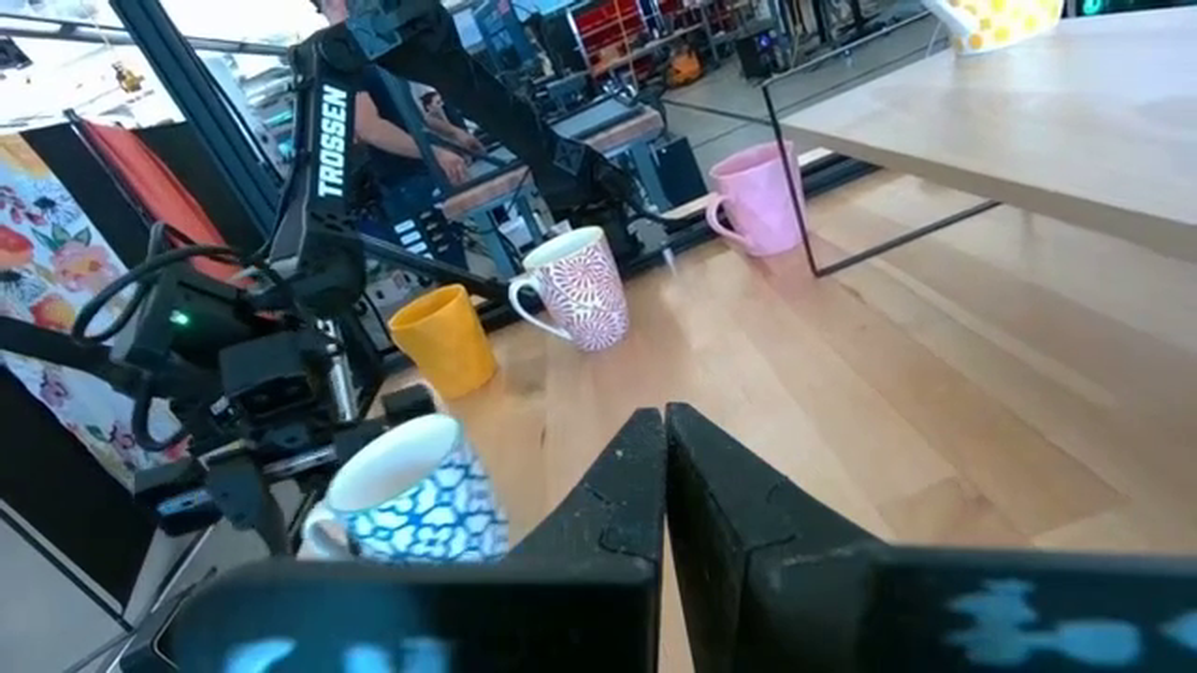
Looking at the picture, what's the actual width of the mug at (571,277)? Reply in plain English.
It measures about 11.1 centimetres.
